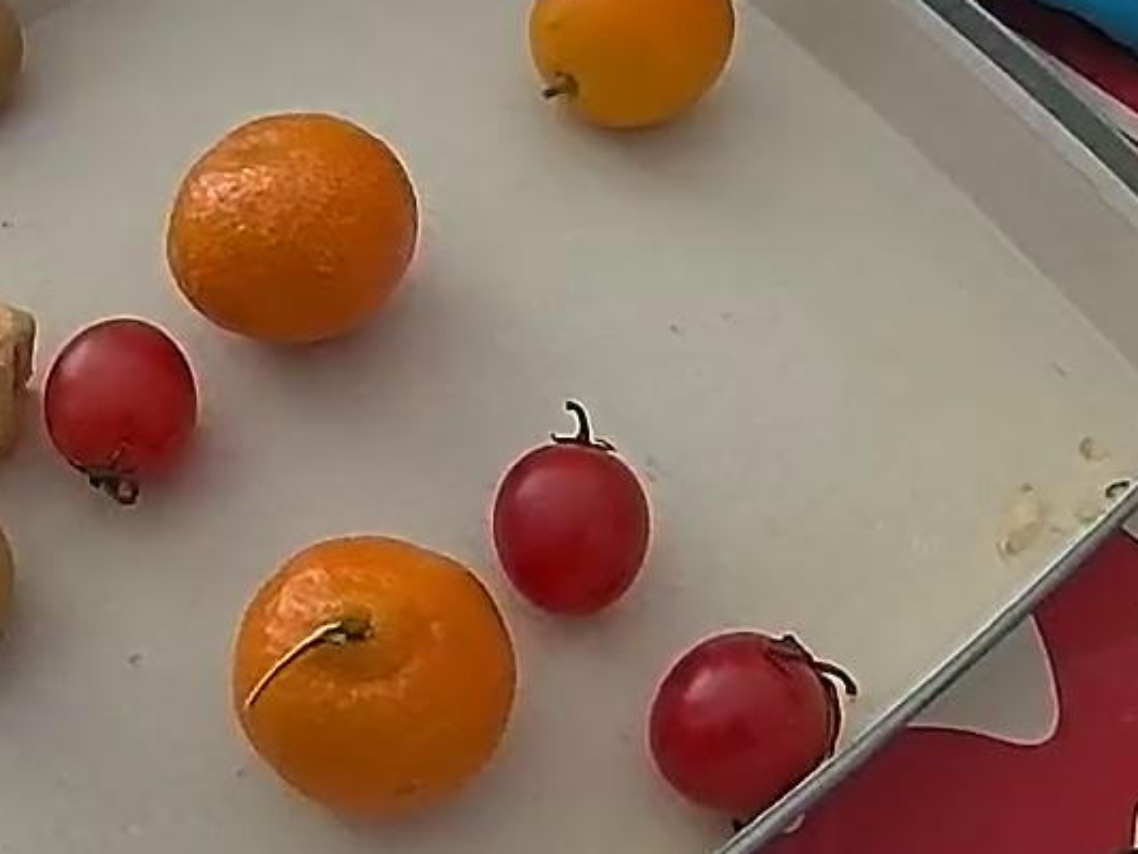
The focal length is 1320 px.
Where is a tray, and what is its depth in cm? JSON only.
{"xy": [895, 319], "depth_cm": 21.9}
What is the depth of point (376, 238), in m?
0.192
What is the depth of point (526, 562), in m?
0.182
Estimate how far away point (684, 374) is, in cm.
21.2
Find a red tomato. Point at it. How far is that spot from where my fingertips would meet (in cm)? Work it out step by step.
Where the fingertips would meet: at (520, 837), depth ≈ 12.9 cm
Red tomato: at (575, 511), depth ≈ 18.0 cm
Ahead = object depth - fingertip depth = 18.0 - 12.9 = 5.1 cm
Right of the fingertips ≈ 0.8 cm
Down from the fingertips ≈ -3.1 cm
Distance = √(ahead² + right² + down²) = √(5.1² + 0.8² + (-3.1)²) = 6.0 cm
